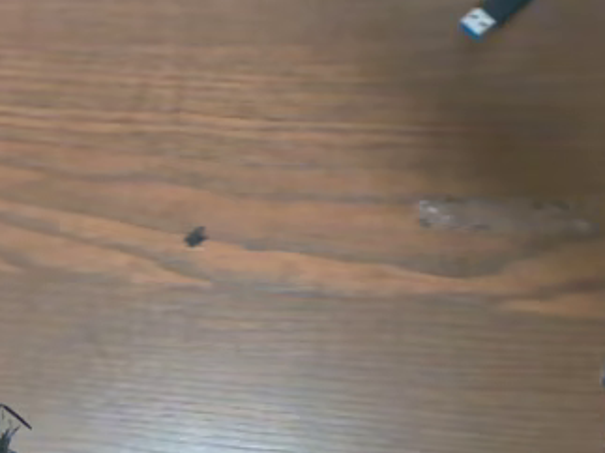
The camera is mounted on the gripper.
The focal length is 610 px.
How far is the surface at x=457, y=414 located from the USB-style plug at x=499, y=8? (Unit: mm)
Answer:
200 mm
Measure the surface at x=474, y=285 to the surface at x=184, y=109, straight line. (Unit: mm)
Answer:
174 mm
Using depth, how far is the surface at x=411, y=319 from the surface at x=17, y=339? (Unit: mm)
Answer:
201 mm
